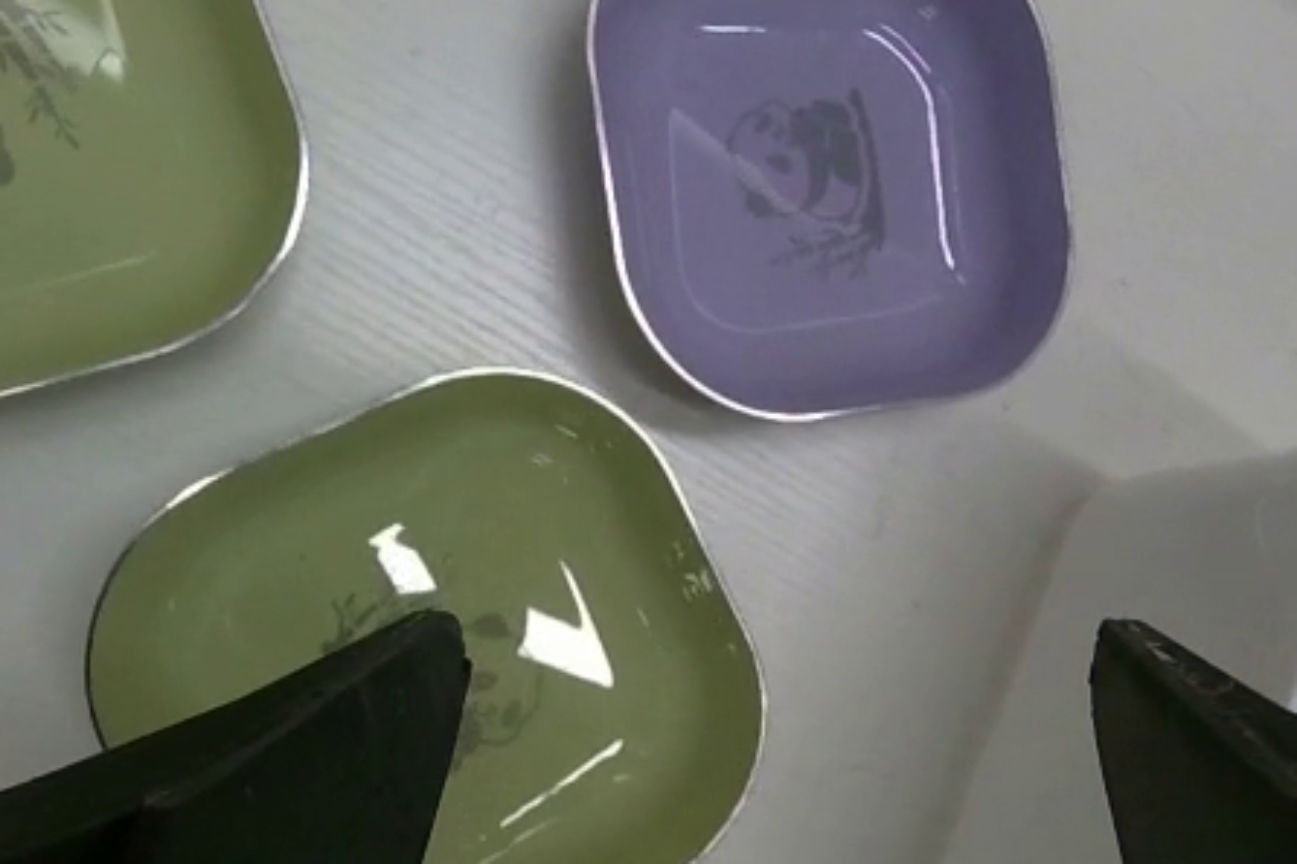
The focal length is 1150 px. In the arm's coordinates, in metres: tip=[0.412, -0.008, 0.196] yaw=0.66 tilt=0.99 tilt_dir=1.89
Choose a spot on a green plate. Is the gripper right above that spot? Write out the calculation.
Green plate: at (501, 501)
Where the gripper would land: (497, 590)
Gap right in the picture ≈ 0.001 m
Gap up in the picture ≈ 0.024 m
Picture right, in the arm's axes = (cos(yaw), sin(yaw)) = (cos(0.66), sin(0.66)) = (0.790, 0.613)
Picture up, in the arm's axes = (-sin(yaw), cos(yaw)) = (-0.613, 0.790)
Move = gap right · picture right + gap up · picture up = 0.001 · (0.790, 0.613) + 0.024 · (-0.613, 0.790) = (-0.014, 0.020) m
New position = tip + move = (0.412, -0.008) + (-0.014, 0.020) = (0.398, 0.012) m
Length of the move = √((-0.014)² + 0.020²) = 0.024 m
Lined up (within 0.02 m)? 0.024 ≥ 0.02, so no
